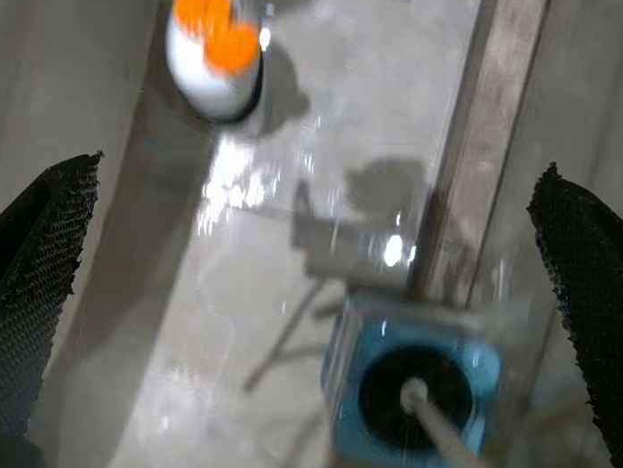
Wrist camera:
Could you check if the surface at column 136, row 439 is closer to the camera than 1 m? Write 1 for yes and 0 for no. 1
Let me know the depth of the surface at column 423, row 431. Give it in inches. Approximately 16.6 in.
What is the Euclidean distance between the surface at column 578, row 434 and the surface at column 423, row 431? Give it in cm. Looks like 23.0 cm.
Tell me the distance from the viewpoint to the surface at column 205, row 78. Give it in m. About 0.329 m.
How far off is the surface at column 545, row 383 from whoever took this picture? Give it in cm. Looks like 57.7 cm.
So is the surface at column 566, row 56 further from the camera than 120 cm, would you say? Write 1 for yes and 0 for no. 0
